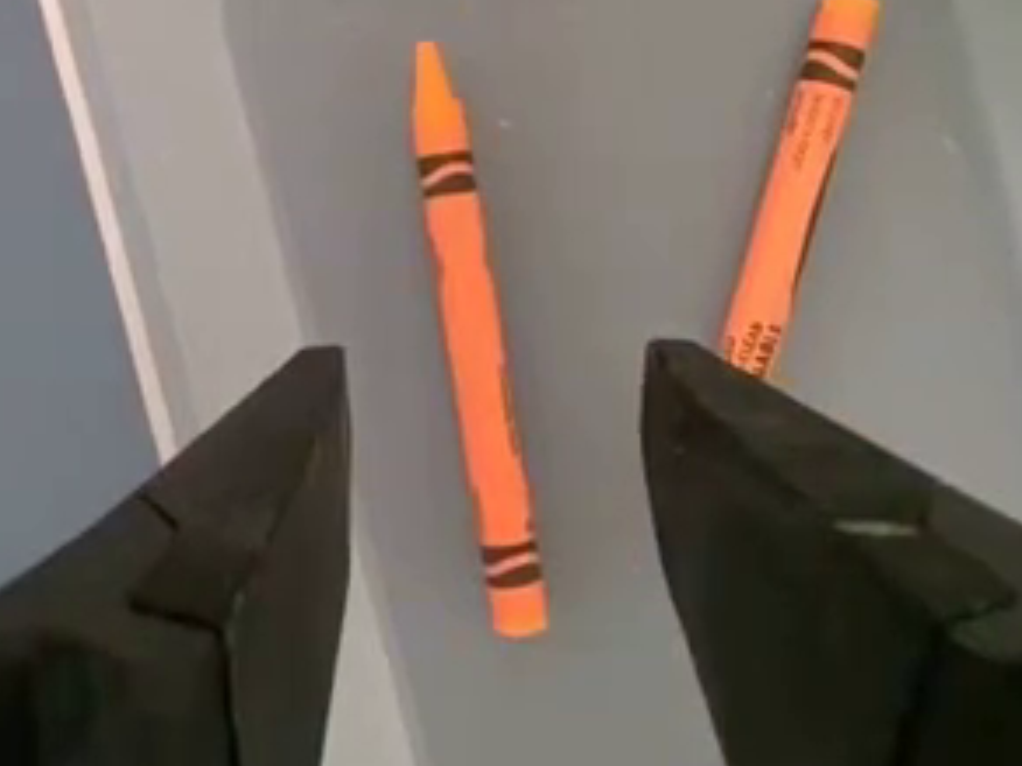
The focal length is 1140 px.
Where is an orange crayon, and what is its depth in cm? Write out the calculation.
Location: (439, 117)
Endpoints: (425, 43), (523, 633)
Apparent size = sqrt((523 - 425)^2 + (633 - 43)^2) = 598 px
Actual size: about 9.3 cm
Depth = focal length * actual size / apparent size = 1140 * 9.3 / 598 = 17.7 cm
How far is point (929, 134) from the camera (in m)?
0.17
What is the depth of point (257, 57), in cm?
18.5
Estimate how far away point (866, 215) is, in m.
0.18
